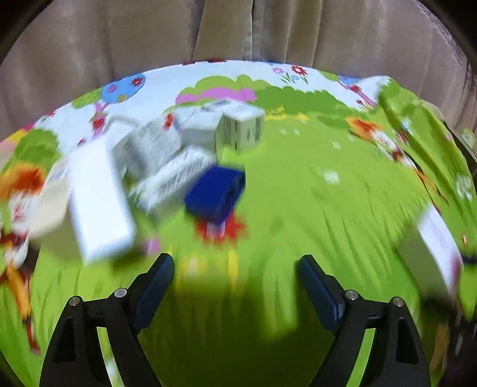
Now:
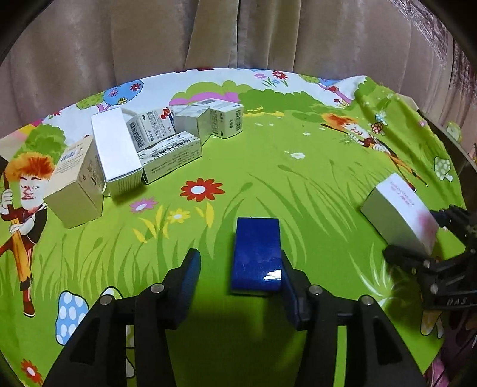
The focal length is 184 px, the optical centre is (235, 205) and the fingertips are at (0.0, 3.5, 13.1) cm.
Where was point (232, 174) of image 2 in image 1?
[256, 207]
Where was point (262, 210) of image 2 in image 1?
[295, 258]
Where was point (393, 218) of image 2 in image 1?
[430, 265]
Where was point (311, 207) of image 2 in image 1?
[349, 249]
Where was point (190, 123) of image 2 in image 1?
[202, 137]
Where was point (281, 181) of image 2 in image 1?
[315, 216]
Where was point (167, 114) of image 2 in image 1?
[171, 123]
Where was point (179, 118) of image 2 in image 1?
[188, 131]
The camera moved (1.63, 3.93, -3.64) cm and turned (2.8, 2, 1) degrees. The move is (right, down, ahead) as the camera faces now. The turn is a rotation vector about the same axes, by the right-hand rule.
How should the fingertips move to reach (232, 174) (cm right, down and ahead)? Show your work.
Match in image 1: (256, 207)
Lens distortion: small
With the camera's turn undone = (256, 207) rotated by (-2.8, -2, -1) degrees = (250, 216)
Disparity in y = 216 - 174 = 42 px
Pixels from centre = 216 - 205 = 11 px
Depth = (focal length * move down - pixels from centre * move ahead) / disparity = (184 * 3.93 - 11 * (-3.64)) / 42 = (723.12 - (-40.04)) / 42 = 763.16 / 42 = 18.2 cm
Right of the camera = (x - centre x) * depth / focal length = (232 - 235) * 18.2 / 184 = -0.3 cm
Down from the camera = (y - centre y) * depth / focal length = (174 - 205) * 18.2 / 184 = -3.1 cm
From the fingertips = (right, down, depth) - fingertips = (-0.3, -3.1, 18.2) - (0.0, 3.5, 13.1) = (-0.3, -6.6, 5.1) cm
Between the fingers? no
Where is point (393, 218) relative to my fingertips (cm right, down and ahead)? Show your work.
Match in image 1: (430, 265)
Lens distortion: too large to triangulate
Depth ~ 11.8 cm
Right of the camera ~ 14.0 cm
Down from the camera ~ 1.1 cm
From the fingertips = (right, down, depth) - fingertips = (14.0, 1.1, 11.8) - (0.0, 3.5, 13.1) = (14.0, -2.4, -1.3) cm
Between the fingers? no
